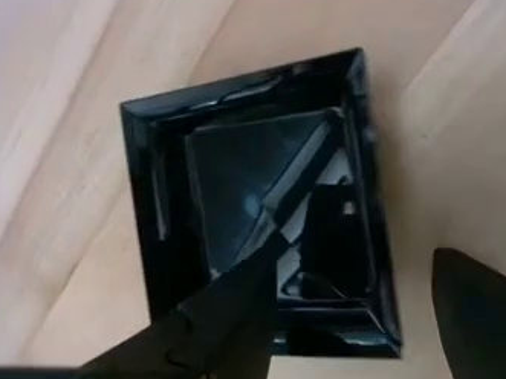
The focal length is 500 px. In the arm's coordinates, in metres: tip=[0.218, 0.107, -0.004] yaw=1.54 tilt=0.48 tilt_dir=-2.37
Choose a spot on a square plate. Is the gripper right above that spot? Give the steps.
Square plate: pixel (268, 217)
Where the gripper would land: (340, 271)
Gap right in the image ≈ -0.017 m
Gap up in the image ≈ 0.011 m
Image right, in the arm's axes = (cos(yaw), sin(yaw)) = (cos(1.54), sin(1.54)) = (0.031, 1.000)
Image up, in the arm's axes = (-sin(yaw), cos(yaw)) = (-1.000, 0.031)
Move = gap right × image right + gap up × image up = -0.017 × (0.031, 1.000) + 0.011 × (-1.000, 0.031) = (-0.012, -0.017) m
New position = tip + move = (0.218, 0.107) + (-0.012, -0.017) = (0.206, 0.090) m
Distance to move = √((-0.012)² + (-0.017)²) = 0.021 m
Lined up (within 0.02 m)? 0.021 ≥ 0.02, so no
